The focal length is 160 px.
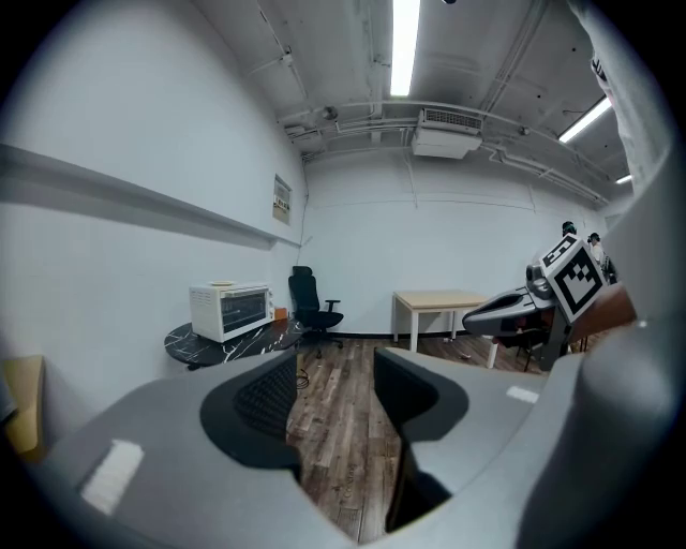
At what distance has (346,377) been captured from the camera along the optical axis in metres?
1.421

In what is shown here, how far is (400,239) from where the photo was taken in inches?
90.65

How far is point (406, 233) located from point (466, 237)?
0.997m

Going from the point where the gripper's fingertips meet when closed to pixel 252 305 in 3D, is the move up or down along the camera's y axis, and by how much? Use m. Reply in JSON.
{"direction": "down", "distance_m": 0.136}

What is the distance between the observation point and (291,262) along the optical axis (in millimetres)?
2211

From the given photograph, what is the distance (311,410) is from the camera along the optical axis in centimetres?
99.5

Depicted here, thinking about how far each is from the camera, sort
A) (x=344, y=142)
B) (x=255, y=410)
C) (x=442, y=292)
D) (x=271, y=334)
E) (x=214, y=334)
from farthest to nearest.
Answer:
(x=344, y=142) → (x=442, y=292) → (x=271, y=334) → (x=214, y=334) → (x=255, y=410)

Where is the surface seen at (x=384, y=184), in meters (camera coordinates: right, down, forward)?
(0.717, -1.373, 2.340)

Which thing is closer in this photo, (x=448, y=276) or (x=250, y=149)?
(x=250, y=149)

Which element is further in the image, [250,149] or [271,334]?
[250,149]

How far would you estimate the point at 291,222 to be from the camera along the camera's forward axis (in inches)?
83.43

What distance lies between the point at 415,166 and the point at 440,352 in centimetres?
280.4

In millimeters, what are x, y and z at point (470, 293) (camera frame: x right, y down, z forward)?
(1712, 290, 1766)

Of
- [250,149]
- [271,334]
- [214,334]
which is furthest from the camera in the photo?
[250,149]

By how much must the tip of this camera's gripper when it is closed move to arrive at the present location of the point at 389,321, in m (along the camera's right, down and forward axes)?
(0.755, 0.704, 2.212)

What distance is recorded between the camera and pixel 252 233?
153.9 cm

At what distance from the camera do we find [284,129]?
5.753 feet

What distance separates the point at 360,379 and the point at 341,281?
1393 mm

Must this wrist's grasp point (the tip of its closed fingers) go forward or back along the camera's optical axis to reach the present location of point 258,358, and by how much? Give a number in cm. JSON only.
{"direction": "back", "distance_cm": 2.0}

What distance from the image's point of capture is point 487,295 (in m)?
2.046

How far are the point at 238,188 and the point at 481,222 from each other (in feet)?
10.790

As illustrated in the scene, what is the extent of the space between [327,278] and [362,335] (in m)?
1.043

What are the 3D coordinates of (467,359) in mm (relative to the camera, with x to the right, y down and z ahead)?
(1503, 1037, 1451)

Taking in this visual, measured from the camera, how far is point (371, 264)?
237.4 cm

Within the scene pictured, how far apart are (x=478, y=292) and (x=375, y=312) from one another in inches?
66.91

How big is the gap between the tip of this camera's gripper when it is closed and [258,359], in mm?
62
